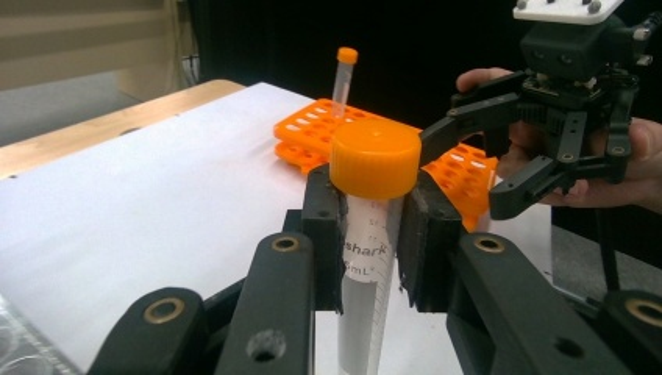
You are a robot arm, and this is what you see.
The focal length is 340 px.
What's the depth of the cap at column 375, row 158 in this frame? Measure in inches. It's about 3.3 in away.
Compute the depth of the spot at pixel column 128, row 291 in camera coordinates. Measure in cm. 24.8 cm or so.
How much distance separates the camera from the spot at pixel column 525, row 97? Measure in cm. Maybe 24.6 cm.
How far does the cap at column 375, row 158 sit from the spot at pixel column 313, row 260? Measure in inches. Roughly 1.2 in in a straight line.
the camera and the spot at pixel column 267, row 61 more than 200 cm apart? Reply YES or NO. NO
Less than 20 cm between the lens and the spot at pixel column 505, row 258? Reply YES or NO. YES
